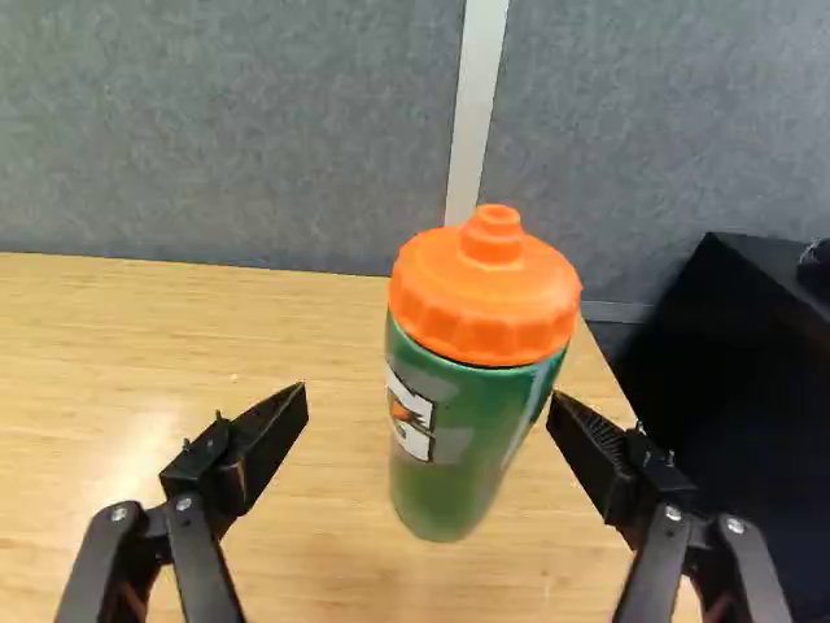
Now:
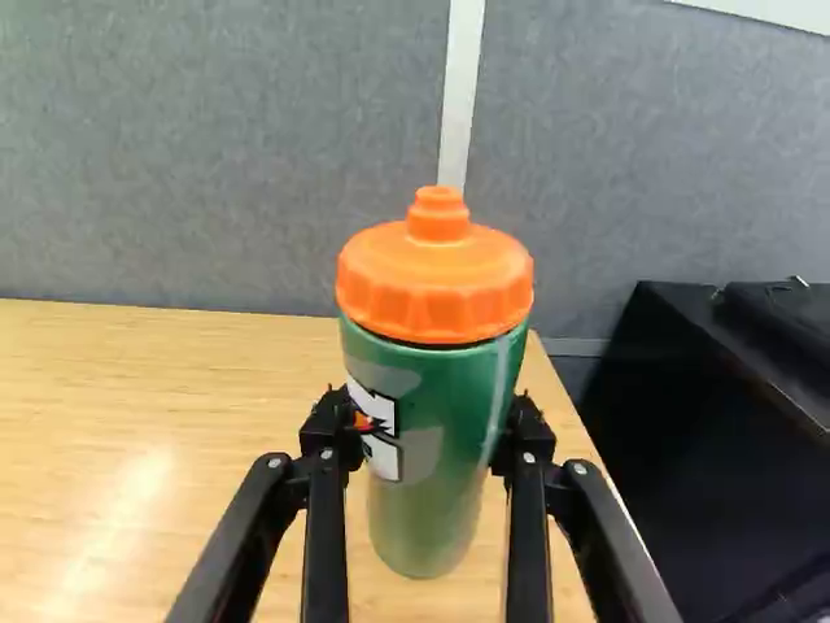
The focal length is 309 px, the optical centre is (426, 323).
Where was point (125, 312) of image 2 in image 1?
[89, 266]
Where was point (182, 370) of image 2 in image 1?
[148, 337]
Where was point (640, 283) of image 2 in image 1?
[708, 235]
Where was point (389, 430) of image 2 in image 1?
moved
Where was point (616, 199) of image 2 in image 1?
[697, 119]
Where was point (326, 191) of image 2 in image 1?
[312, 106]
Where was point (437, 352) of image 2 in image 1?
moved
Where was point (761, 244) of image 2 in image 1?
out of view
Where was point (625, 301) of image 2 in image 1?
[685, 259]
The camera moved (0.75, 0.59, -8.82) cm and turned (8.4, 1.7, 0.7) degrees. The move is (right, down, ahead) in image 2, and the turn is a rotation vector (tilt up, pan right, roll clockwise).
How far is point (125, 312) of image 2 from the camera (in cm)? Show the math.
Same point in image 1: (89, 266)
Lens distortion: too large to triangulate
Depth by eye: about 53.5 cm
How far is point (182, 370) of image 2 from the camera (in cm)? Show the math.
Same point in image 1: (148, 337)
Lens distortion: small
Without the rotation = (148, 337) rotated by (-8.4, -1.7, -0.7) degrees = (126, 388)
Parallax in x = 126 - 182 = -56 px
Pixels from centre = 126 - 426 = -300 px
Depth = (focal length * move right - pixels from centre * move ahead) / parallax = (309 * 0.75 - (-300) * (-8.82)) / (-56) = (231.75 - 2646) / (-56) = -2414.25 / (-56) = 43.1 cm
